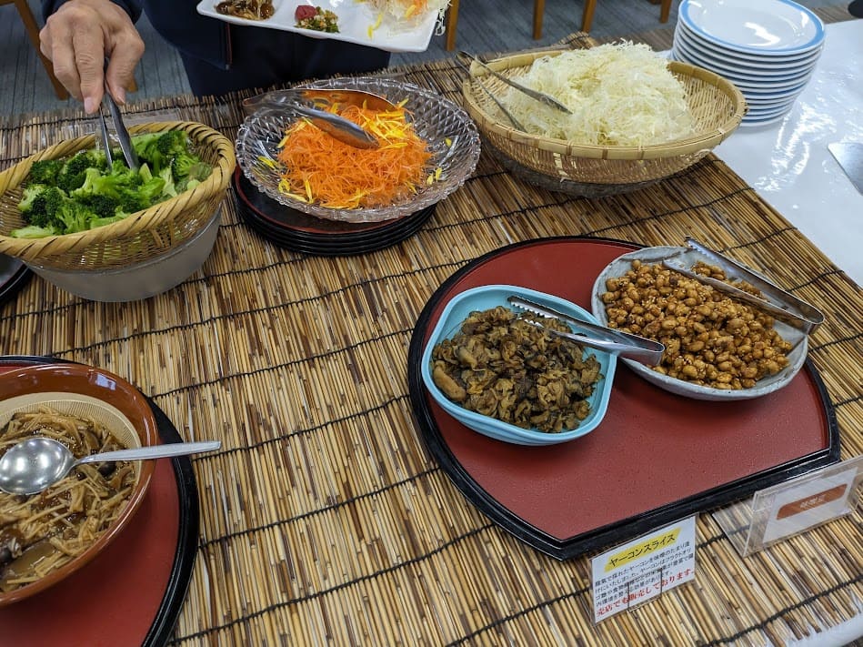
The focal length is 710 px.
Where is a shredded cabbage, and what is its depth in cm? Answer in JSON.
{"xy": [604, 96], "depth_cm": 85.0}
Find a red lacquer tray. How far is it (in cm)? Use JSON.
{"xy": [630, 437], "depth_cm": 62.6}
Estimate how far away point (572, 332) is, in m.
0.656
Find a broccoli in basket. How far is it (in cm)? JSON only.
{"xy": [105, 185], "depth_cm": 68.3}
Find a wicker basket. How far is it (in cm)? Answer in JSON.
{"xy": [601, 160], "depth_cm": 76.1}
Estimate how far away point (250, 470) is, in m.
0.622
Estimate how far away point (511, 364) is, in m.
0.620
